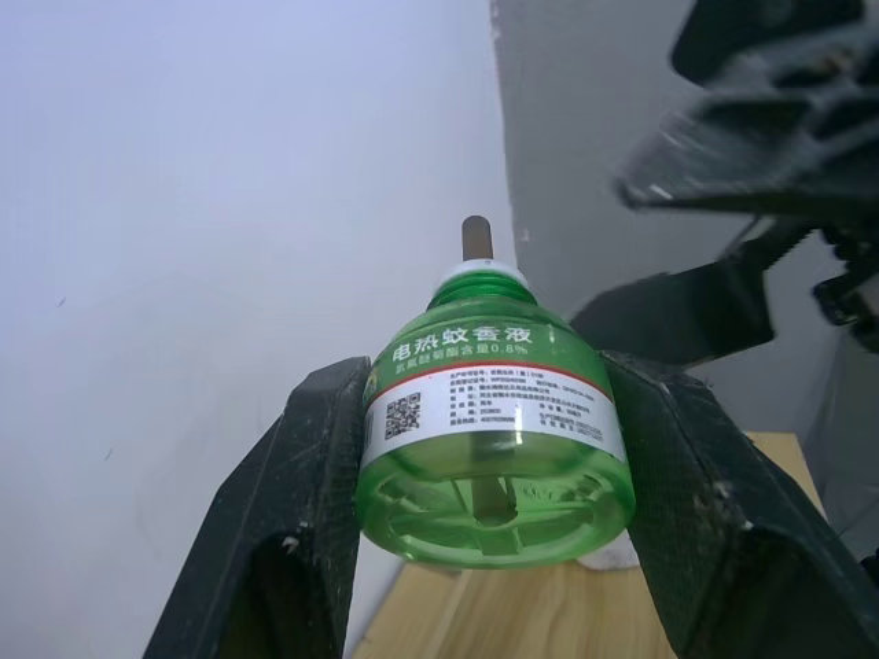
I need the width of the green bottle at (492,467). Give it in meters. It measures about 0.036 m.
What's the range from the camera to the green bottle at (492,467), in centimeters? That's 6.7 cm.
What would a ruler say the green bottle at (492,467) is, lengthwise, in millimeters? 52 mm.
